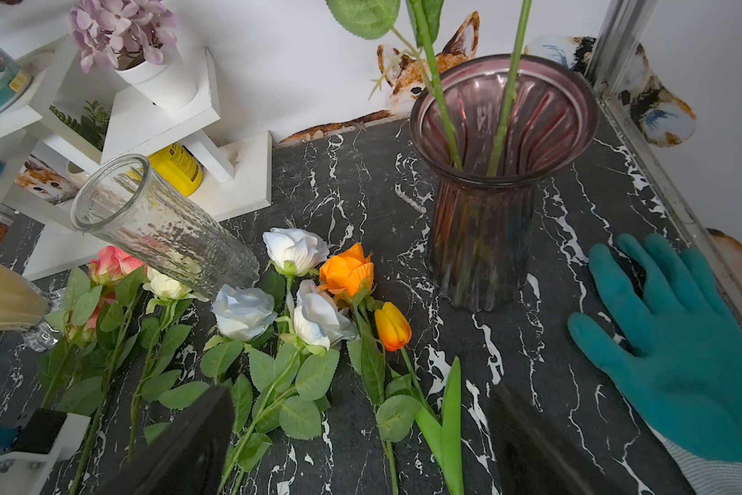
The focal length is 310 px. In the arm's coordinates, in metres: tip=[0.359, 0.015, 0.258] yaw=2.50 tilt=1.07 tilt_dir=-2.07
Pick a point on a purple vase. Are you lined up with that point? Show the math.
Purple vase: pixel (481, 240)
Going straight down, the gripper lands at: (425, 430)
Offset right in the image: about 0.064 m
Offset up in the image: about 0.109 m
Image right, in the arm's axes = (cos(yaw), sin(yaw)) = (cos(2.50), sin(2.50)) = (-0.801, 0.598)
Image up, in the arm's axes = (-sin(yaw), cos(yaw)) = (-0.598, -0.801)
Move = offset right * image right + offset up * image up = 0.064 * (-0.801, 0.598) + 0.109 * (-0.598, -0.801) = (-0.116, -0.049) m
Target = tip + move = (0.359, 0.015) + (-0.116, -0.049) = (0.243, -0.034) m
Distance to move = sqrt((-0.116)^2 + (-0.049)^2) = 0.126 m
Lined up (within 0.02 m)? 0.126 >= 0.02, so no
